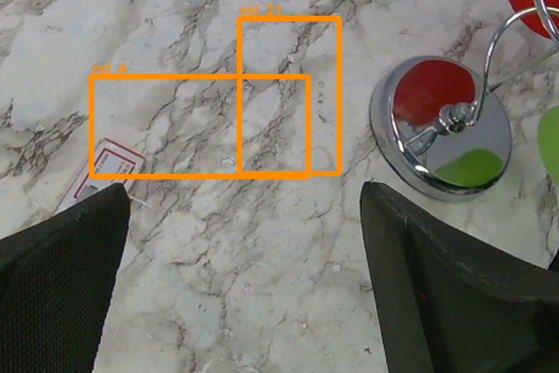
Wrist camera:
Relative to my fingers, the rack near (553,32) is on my right.
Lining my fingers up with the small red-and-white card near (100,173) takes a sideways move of 11.3 cm left.
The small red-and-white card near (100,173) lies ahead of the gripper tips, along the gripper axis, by 12.2 cm.
